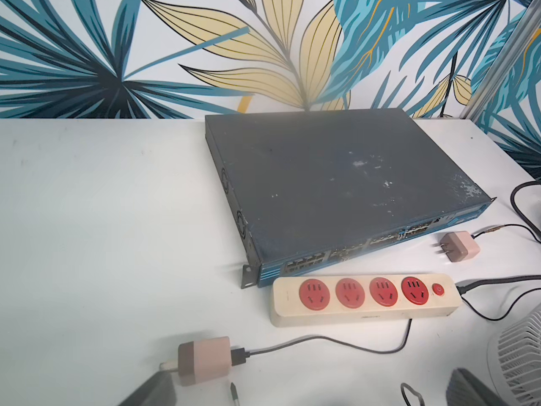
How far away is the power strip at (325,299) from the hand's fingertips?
Approximately 9.4 inches.
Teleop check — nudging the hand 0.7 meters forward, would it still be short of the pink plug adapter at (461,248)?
No.
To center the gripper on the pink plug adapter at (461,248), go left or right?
right
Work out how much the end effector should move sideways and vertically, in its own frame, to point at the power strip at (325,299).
0.7 inches to the right, 5.5 inches down.
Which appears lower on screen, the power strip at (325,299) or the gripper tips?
The gripper tips.
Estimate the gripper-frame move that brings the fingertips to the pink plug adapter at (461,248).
9.3 inches to the right, 5.9 inches down, 12.4 inches forward.
